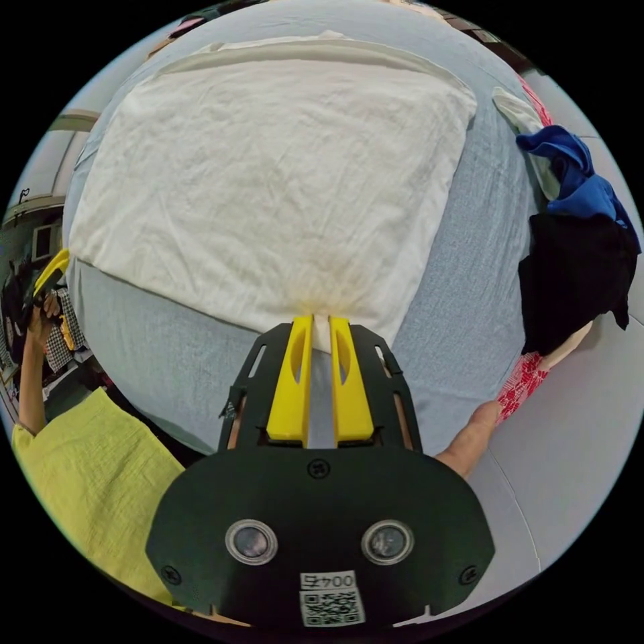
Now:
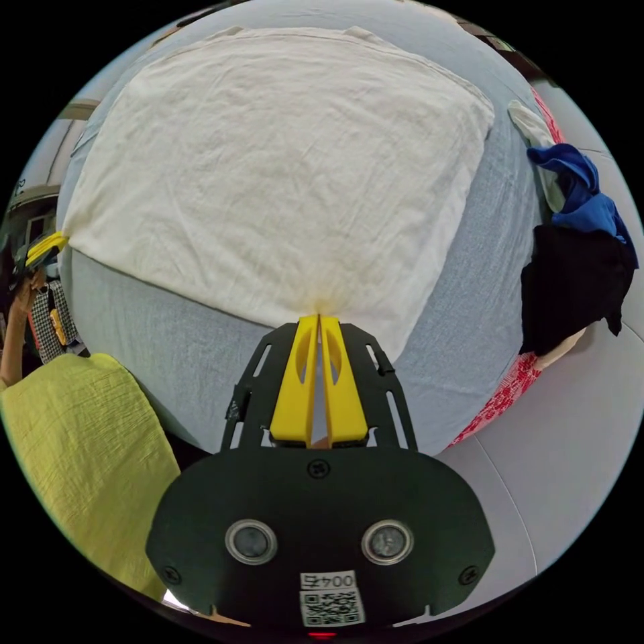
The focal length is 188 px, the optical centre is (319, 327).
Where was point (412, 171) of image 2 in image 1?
[386, 167]
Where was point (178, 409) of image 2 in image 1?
[176, 410]
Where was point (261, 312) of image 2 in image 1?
[244, 315]
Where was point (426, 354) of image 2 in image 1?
[416, 356]
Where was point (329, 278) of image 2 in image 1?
[306, 280]
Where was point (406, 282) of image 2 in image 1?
[386, 280]
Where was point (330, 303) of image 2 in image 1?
[308, 304]
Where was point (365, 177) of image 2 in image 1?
[337, 178]
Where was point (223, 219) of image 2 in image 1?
[208, 229]
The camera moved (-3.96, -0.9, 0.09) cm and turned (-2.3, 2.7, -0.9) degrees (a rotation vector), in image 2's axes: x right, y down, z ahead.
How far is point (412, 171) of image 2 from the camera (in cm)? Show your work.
In image 1: (386, 167)
Lens distortion: too large to triangulate
Depth ≈ 17.5 cm
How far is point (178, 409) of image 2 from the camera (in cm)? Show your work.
In image 1: (176, 410)
Lens distortion: too large to triangulate
Depth ≈ 35.8 cm
